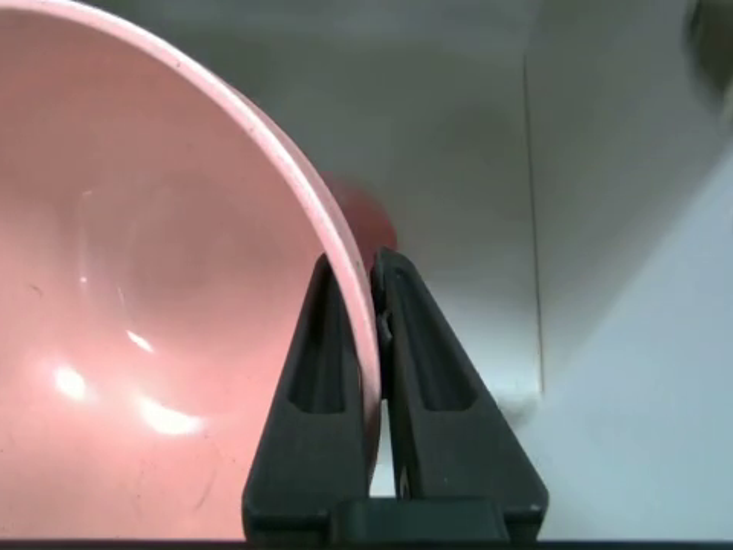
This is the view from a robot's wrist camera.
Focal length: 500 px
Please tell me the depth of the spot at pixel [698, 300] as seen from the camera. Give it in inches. It's about 7.0 in away.
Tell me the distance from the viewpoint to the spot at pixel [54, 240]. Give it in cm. It's 14.8 cm away.
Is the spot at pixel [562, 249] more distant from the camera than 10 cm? yes
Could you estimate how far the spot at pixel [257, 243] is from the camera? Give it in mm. 142 mm.
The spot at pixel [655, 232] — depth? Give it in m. 0.213 m, roughly.
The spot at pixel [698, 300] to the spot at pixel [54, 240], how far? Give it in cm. It comes to 21.8 cm.
